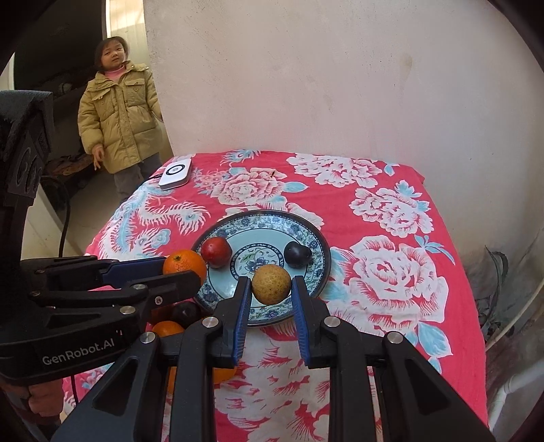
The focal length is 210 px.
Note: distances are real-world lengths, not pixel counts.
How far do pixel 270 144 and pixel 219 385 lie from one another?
408 millimetres

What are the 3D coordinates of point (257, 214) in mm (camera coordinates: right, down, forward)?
(-20, -18, 259)

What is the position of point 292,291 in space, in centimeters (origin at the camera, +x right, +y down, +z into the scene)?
(1.1, 3.4, 11.0)

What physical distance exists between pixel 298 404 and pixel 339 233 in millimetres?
189

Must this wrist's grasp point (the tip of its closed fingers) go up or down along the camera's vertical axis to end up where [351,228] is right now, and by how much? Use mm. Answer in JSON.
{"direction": "up", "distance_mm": 37}

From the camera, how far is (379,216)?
25.6 centimetres

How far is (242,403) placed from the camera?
0.118 m

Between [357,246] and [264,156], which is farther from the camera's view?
[264,156]

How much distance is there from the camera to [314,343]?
0.071 meters

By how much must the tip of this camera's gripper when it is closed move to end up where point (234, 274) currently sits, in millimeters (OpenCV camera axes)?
(-40, 10, 76)

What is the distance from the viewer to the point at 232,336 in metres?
0.073

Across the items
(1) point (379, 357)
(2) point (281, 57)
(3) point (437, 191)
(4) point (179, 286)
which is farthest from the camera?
(3) point (437, 191)

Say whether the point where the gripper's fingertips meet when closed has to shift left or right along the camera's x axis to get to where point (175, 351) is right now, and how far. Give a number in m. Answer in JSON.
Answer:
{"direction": "left", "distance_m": 0.038}

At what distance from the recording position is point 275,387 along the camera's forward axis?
5.03 inches

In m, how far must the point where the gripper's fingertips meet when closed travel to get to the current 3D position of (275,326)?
0.061

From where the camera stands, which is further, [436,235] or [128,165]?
[128,165]

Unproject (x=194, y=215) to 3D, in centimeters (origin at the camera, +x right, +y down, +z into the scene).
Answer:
(-11.3, -1.9, 28.4)

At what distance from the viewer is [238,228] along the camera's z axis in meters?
0.253

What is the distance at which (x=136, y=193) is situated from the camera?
1.179 ft

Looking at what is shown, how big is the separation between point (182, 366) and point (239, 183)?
1.019ft

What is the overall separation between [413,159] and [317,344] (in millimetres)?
431

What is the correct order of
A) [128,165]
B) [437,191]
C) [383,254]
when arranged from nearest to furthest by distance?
[383,254]
[437,191]
[128,165]

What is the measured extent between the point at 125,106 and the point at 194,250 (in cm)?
84.4

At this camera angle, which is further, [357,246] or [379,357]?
[357,246]

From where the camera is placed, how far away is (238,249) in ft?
0.758

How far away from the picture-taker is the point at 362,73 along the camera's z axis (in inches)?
10.41

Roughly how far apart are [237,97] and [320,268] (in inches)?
13.69
